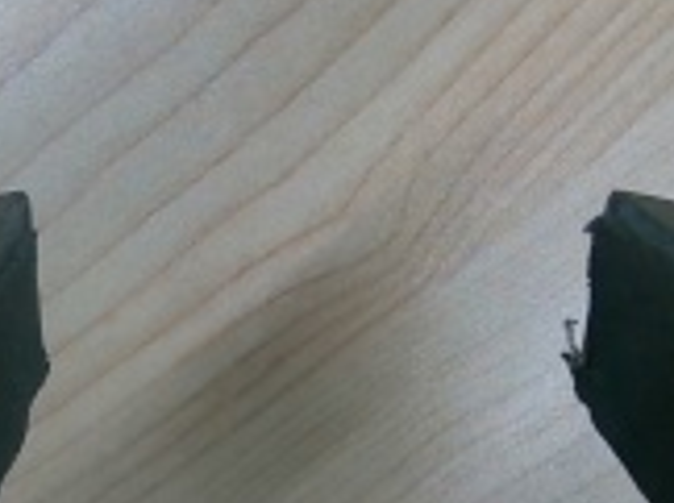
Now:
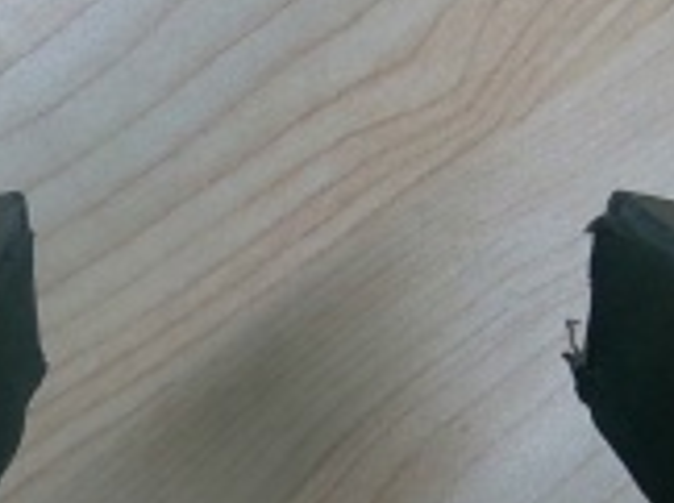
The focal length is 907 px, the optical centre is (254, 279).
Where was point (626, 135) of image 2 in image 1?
[557, 286]
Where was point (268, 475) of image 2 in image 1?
out of view
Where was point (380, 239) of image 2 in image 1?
[312, 397]
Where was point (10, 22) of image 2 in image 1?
out of view
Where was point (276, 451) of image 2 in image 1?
out of view
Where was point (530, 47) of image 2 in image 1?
[460, 200]
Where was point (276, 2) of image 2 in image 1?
[206, 160]
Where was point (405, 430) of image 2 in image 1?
out of view
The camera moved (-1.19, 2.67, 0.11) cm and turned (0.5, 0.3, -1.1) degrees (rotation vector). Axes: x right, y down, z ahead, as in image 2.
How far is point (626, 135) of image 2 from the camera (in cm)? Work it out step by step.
Same point in image 1: (557, 286)
Lens distortion: small
With the camera's turn undone = (557, 286) rotated by (-0.5, -0.3, 1.1) degrees = (552, 300)
Shift in y = 300 − 135 = 165 px
Pixels from centre = 300 − 279 = 21 px
Depth = (focal length × move down − pixels from centre × move ahead) / shift = (907 × 2.67 − 21 × 0.11) / 165 = (2421.69 − 2.31) / 165 = 2419.38 / 165 = 14.7 cm
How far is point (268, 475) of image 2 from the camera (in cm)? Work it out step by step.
Same point in image 1: out of view, so can't triangulate
Depth by eye ≈ 14.1 cm
